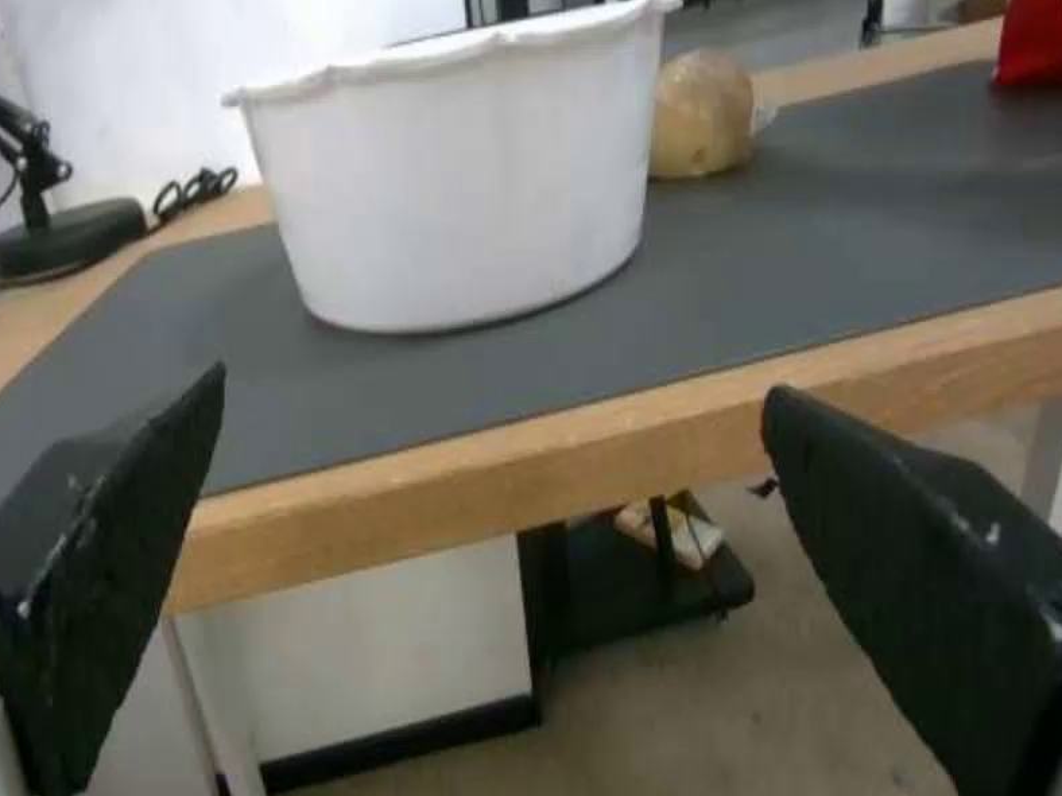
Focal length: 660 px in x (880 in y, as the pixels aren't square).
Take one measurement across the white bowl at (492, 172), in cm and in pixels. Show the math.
Real size ~ 18.2 cm
Edge pixels: (278, 219), (650, 138)
Size in pixels = sqrt((650 - 278)**2 + (219 - 138)**2) = 381 px
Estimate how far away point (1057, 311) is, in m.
0.238
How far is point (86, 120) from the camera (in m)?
0.789
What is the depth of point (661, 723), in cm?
112.1
